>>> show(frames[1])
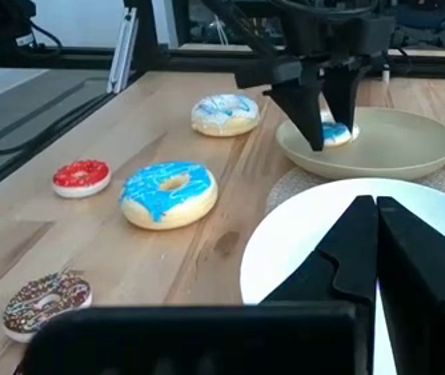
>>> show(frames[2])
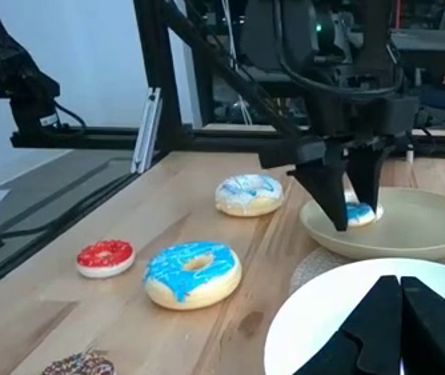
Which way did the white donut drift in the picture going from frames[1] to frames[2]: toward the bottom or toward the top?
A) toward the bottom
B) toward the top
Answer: A
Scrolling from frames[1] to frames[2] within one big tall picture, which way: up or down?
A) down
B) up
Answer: B
